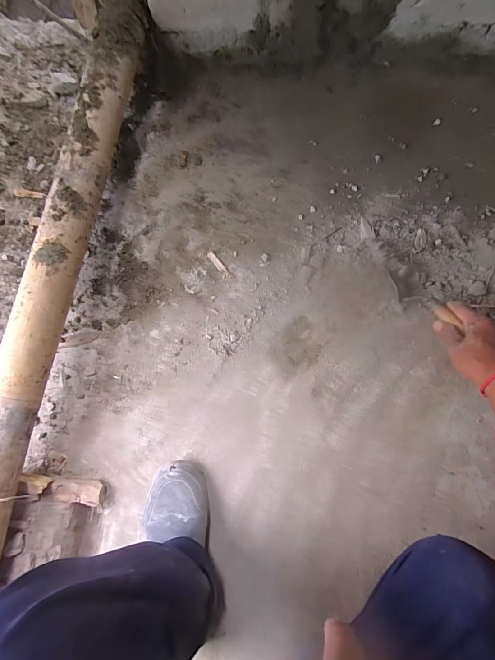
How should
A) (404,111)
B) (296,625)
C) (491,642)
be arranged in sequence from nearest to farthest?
(491,642)
(296,625)
(404,111)

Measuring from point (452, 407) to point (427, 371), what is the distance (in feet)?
0.230

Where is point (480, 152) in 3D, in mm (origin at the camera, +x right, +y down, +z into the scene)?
(418, -317, 617)

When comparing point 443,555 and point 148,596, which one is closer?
point 148,596

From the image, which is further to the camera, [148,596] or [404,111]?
[404,111]

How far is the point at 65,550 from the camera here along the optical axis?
57.0 centimetres

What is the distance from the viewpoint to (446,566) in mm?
324

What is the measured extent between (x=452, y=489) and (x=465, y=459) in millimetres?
53

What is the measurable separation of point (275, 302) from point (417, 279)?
0.240 metres

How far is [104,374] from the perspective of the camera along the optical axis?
615 mm

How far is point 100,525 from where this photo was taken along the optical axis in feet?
1.962

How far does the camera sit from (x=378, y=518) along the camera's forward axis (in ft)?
1.815

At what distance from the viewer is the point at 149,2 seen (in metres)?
0.573

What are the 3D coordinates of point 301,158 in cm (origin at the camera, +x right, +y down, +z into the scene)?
(10.1, -31.8, 63.8)

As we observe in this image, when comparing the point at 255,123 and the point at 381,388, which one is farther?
the point at 255,123

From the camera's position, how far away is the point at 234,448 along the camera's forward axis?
587 mm

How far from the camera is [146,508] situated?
561 millimetres

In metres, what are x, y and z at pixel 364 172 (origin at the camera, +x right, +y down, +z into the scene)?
(0.212, -0.287, 0.628)

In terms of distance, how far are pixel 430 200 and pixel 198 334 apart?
1.563 feet

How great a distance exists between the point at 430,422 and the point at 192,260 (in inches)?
19.51

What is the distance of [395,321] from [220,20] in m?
0.606

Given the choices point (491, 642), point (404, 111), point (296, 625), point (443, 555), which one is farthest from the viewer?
point (404, 111)

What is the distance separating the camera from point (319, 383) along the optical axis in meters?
0.589
